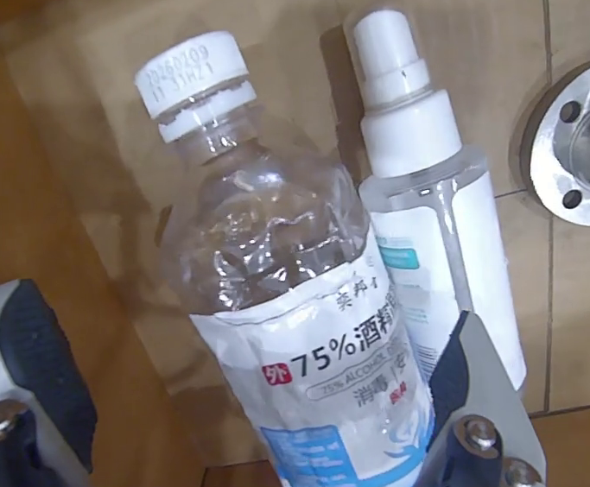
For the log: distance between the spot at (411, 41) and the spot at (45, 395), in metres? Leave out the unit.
0.156
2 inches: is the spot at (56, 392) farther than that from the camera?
yes
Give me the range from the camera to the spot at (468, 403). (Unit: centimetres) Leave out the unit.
8.9
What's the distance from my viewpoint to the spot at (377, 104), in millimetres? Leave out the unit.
157
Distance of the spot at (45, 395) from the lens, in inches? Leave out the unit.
3.3
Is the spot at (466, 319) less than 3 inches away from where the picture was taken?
no
